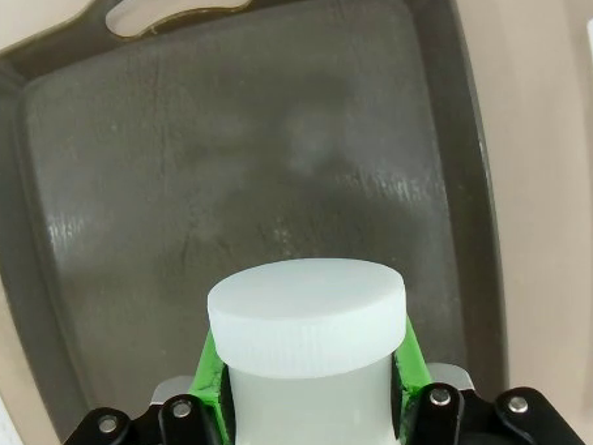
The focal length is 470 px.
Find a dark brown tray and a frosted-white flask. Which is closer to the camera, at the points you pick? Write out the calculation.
Dark brown tray: at (277, 155), depth ≈ 24.9 cm
Frosted-white flask: at (306, 307), depth ≈ 11.8 cm
Compare the depths: 11.8 < 24.9
Answer: frosted-white flask
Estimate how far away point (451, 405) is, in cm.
9.9
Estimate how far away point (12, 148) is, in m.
0.246
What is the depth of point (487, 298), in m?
0.252
